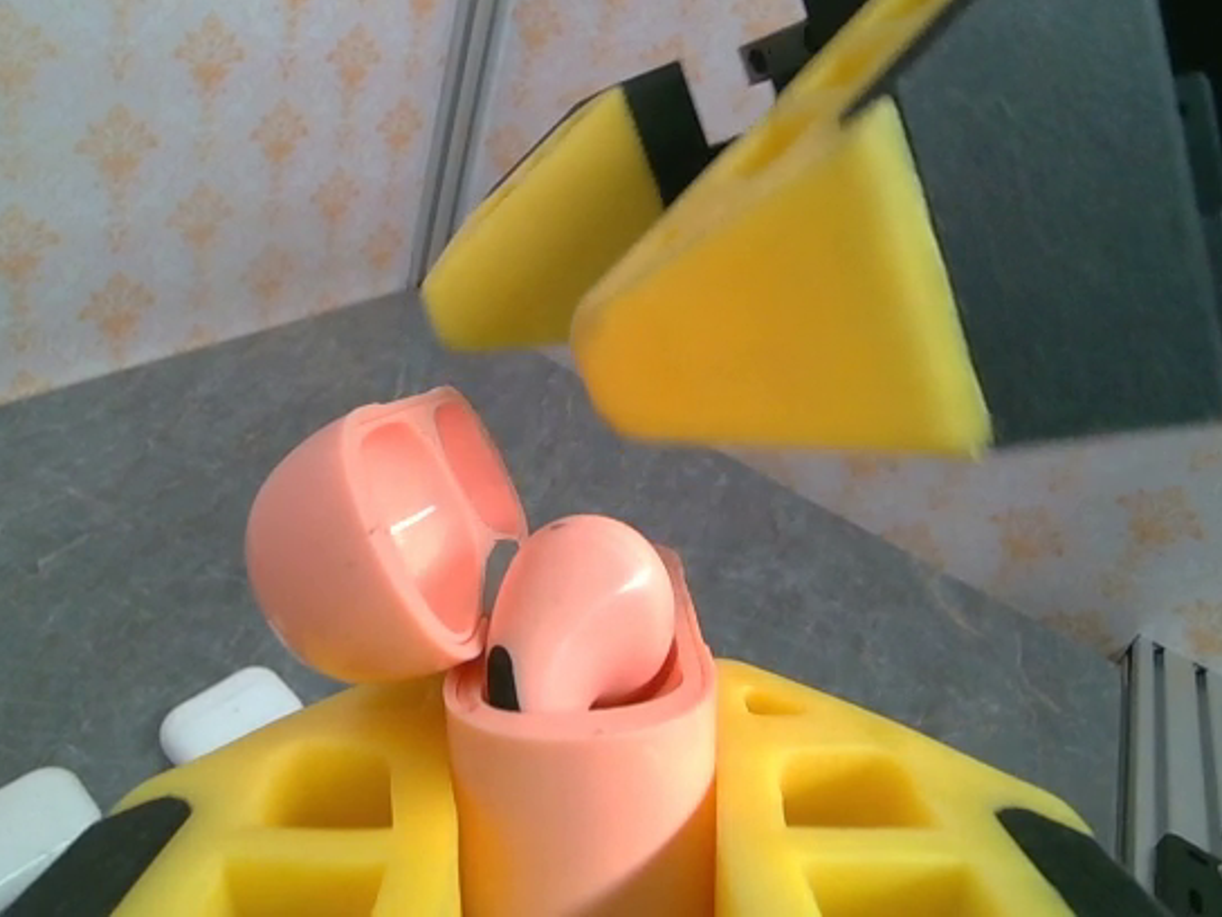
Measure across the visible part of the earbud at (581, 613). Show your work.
True size ≈ 1.4 cm
Edge pixels: (493, 613), (672, 613)
Size in the image = 672 - 493 = 179 px
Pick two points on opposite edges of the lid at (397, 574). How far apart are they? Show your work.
True size ≈ 2.0 cm
Edge pixels: (337, 422), (436, 670)
Size in the image = sqrt((436 - 337)^2 + (670 - 422)^2) = 267 px
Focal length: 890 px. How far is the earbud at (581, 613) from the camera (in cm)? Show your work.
Depth = focal length * true size / size in the image = 890 * 1.4 / 179 = 7.0 cm
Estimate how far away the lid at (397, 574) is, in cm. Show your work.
Depth = focal length * true size / size in the image = 890 * 2.0 / 267 = 6.7 cm
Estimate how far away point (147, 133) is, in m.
0.622
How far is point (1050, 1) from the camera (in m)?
0.078
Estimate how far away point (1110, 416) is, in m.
0.087
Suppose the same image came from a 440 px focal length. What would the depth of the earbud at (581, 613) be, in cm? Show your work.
Depth = focal length * true size / size in the image = 440 * 1.4 / 179 = 3.4 cm
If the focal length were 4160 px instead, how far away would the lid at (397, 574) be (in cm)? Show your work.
Depth = focal length * true size / size in the image = 4160 * 2.0 / 267 = 31.2 cm
